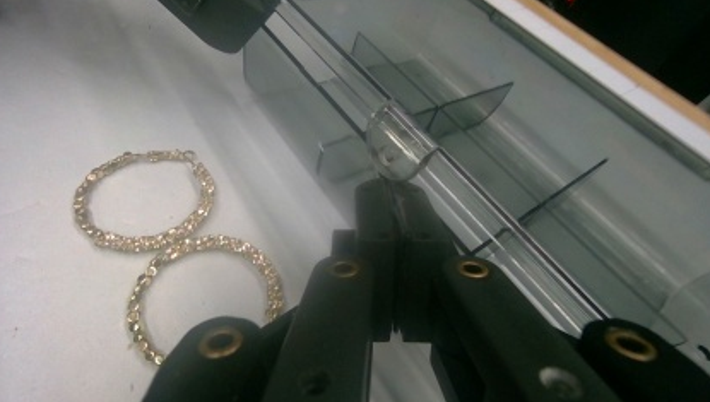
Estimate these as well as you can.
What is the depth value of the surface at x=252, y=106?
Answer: 171 millimetres
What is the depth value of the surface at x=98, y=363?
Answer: 97 millimetres
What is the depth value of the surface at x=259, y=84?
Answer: 168 millimetres
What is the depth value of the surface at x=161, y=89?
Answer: 164 millimetres
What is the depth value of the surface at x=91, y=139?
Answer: 139 millimetres
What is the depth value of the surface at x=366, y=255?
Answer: 77 millimetres
